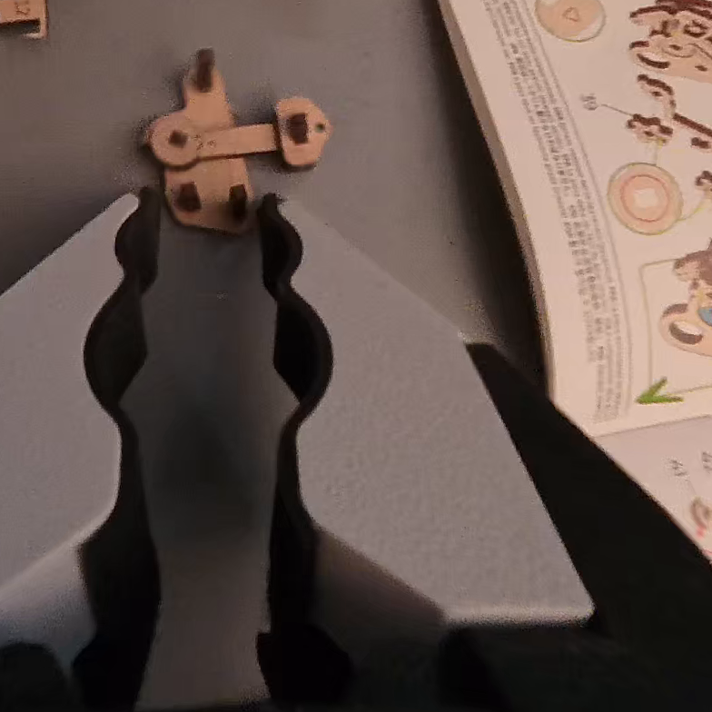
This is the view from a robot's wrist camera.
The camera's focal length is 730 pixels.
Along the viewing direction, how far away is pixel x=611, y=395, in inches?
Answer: About 6.6 inches.
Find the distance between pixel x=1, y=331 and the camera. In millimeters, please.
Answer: About 90 millimeters.
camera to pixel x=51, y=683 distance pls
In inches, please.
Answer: About 2.3 inches.
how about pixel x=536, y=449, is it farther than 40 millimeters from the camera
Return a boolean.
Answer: True
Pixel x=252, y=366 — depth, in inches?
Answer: About 6.2 inches.
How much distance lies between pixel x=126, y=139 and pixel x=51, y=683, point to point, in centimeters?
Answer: About 12.3 centimeters.
